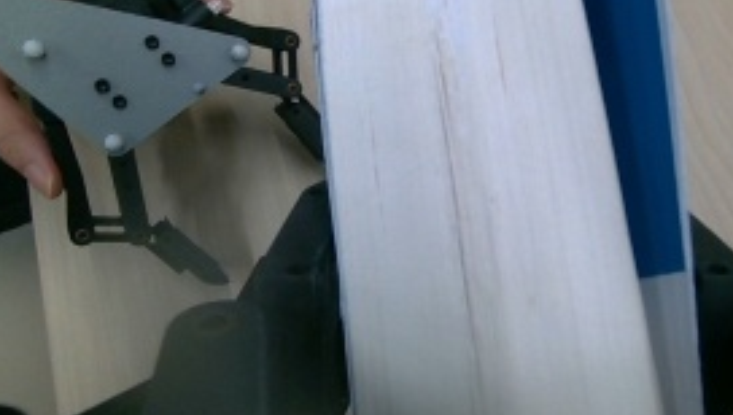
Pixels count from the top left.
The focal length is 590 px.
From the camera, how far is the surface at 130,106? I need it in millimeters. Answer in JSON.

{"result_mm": 202}

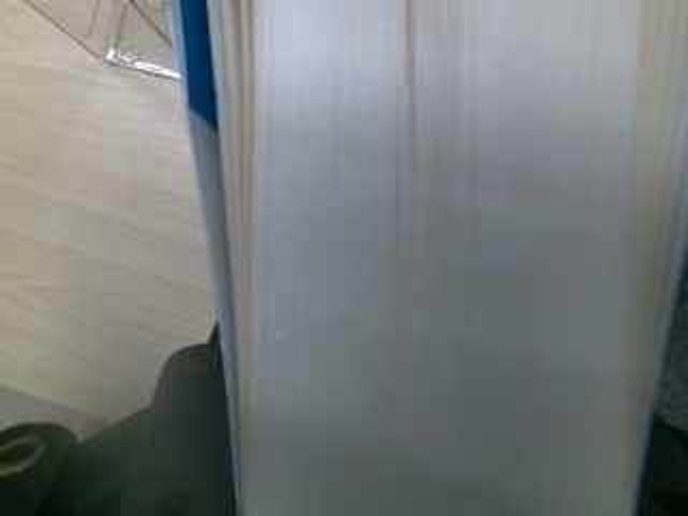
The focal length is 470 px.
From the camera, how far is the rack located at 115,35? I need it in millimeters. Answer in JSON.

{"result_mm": 313}

